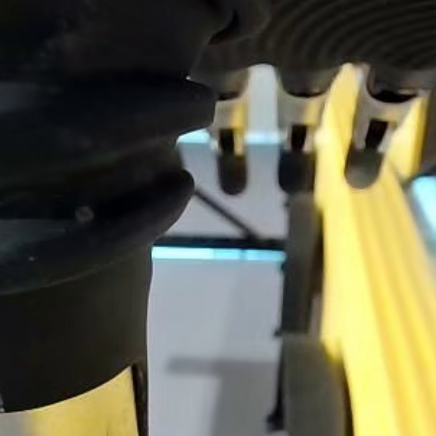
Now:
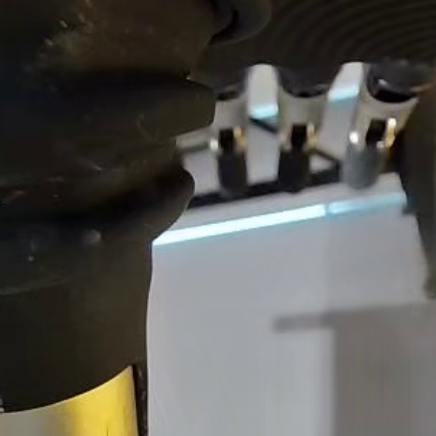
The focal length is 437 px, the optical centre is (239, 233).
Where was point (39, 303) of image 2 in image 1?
on the gripper
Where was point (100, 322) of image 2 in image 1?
on the gripper
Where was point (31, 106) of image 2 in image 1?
on the gripper
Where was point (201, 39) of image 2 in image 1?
on the gripper
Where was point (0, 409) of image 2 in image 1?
on the gripper
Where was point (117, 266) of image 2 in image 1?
on the gripper
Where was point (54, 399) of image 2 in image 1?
on the gripper
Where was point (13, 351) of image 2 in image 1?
on the gripper
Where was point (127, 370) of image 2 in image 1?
on the gripper
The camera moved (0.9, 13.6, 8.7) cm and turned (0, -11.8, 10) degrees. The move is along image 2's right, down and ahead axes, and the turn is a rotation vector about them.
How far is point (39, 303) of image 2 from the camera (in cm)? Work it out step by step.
Match in image 1: it moves with the camera, so can't triangulate
Estimated depth ~ 6.3 cm
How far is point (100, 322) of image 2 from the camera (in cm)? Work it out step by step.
Match in image 1: it moves with the camera, so can't triangulate
Estimated depth ~ 7.1 cm
